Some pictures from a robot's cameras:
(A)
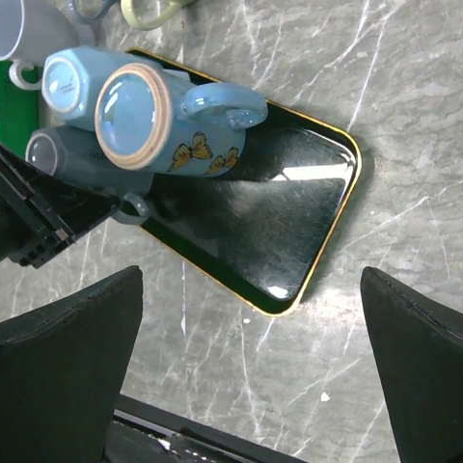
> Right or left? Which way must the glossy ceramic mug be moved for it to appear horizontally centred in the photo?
right
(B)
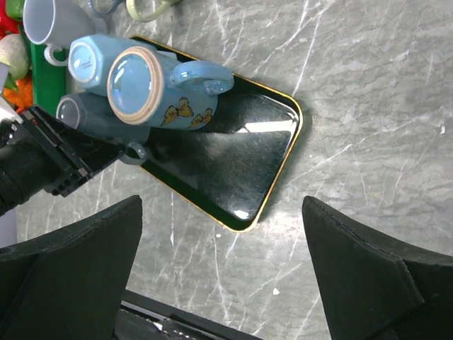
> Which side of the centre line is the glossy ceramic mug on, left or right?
left
